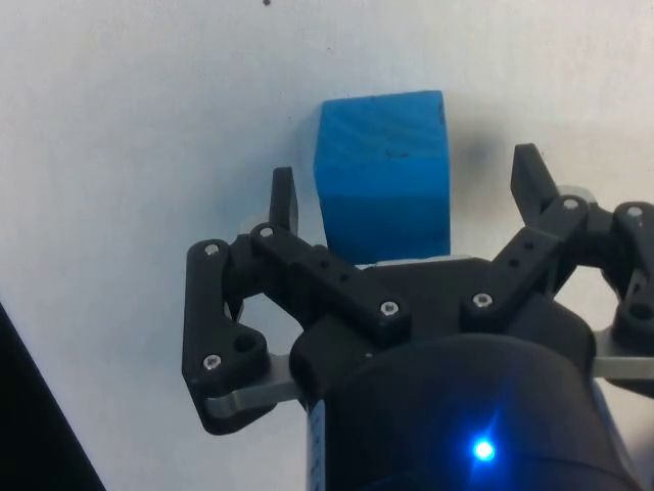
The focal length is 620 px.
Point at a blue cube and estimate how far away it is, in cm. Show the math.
Position in the image: (386, 171)
Opposite edges: (316, 185), (449, 172)
Span in pixels = sqrt((449 - 316)**2 + (185 - 172)**2) = 134 px
True span ~ 4.8 cm
Depth = focal length * true span / span in pixels = 620 * 4.8 / 134 = 22.2 cm
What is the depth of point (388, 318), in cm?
13.4
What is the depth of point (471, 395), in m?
0.109
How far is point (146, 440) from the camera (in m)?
0.441
